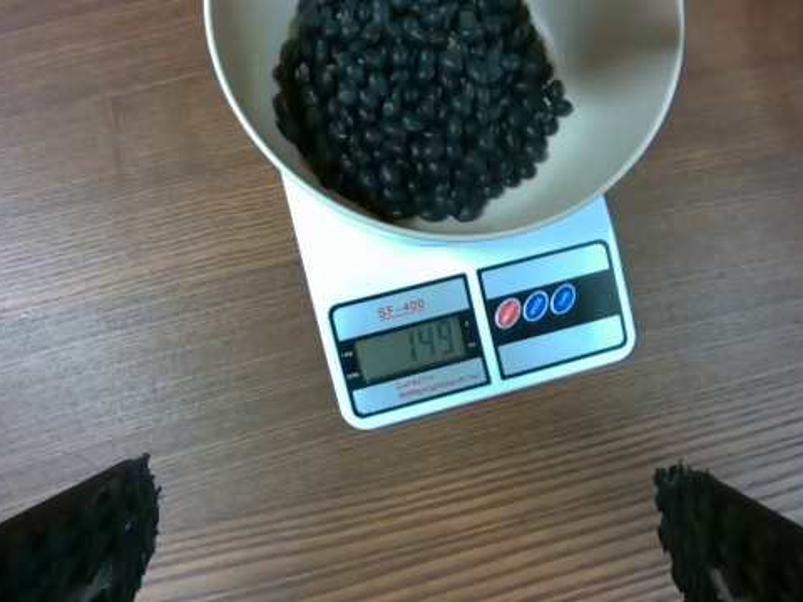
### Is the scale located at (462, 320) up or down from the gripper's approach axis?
down

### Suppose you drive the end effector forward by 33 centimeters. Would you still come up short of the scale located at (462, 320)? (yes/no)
no

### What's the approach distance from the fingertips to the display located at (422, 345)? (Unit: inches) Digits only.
6

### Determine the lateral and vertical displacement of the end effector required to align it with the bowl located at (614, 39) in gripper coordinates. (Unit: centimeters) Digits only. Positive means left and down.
(-8, -7)

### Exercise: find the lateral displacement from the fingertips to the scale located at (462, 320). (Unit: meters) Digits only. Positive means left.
-0.02

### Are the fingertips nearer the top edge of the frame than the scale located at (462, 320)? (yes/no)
no

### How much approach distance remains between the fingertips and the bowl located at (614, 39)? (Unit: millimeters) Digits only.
181

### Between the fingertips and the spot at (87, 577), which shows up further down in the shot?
the spot at (87, 577)

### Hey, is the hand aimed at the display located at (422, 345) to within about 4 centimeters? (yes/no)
no

